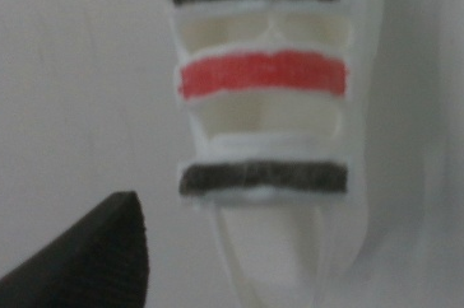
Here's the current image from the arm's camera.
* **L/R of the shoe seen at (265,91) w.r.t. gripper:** Left
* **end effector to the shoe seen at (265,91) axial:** 25 mm
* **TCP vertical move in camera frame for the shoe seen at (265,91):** Up
